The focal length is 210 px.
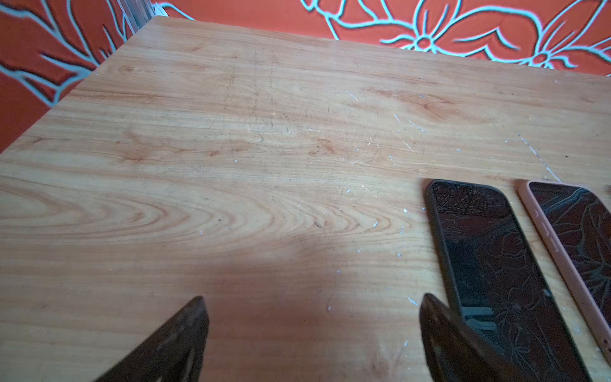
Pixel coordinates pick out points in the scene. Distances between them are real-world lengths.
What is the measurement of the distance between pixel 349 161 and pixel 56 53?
38.4cm

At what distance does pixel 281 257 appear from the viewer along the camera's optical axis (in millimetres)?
163

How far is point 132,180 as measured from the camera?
18.6cm

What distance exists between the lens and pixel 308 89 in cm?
28.6

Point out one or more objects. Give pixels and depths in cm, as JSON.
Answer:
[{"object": "pink case", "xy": [545, 231], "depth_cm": 18.8}, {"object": "black case", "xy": [439, 238], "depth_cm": 17.4}]

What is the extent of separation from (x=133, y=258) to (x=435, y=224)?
0.235m

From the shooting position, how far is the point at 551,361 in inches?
5.26

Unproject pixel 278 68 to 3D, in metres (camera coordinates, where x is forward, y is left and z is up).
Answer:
(0.307, 0.045, 0.154)

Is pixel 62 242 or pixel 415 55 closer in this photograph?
pixel 62 242

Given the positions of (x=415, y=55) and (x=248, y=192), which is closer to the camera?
(x=248, y=192)

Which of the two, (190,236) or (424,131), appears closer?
(190,236)

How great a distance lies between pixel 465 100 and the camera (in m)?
0.306

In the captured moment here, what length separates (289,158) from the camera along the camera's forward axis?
0.217 meters

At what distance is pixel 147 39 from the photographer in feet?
1.040

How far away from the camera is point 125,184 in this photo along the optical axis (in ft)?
0.604

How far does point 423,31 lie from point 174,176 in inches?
18.01

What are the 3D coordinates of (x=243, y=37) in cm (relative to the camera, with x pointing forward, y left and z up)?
(34.7, 10.9, 22.1)

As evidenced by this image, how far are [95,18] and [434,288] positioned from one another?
526mm
